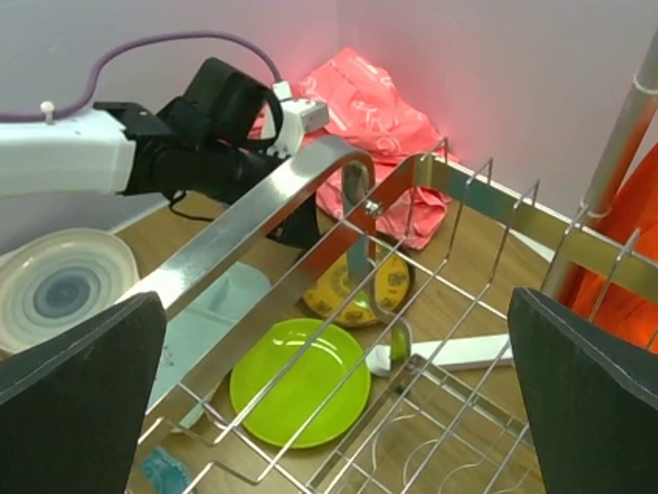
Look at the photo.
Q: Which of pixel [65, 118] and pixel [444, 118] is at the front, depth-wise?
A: pixel [65, 118]
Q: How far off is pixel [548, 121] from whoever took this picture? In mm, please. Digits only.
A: 699
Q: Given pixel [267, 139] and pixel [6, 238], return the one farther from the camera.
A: pixel [6, 238]
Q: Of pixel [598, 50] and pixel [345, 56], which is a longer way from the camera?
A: pixel [345, 56]
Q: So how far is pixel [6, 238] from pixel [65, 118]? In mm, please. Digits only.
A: 397
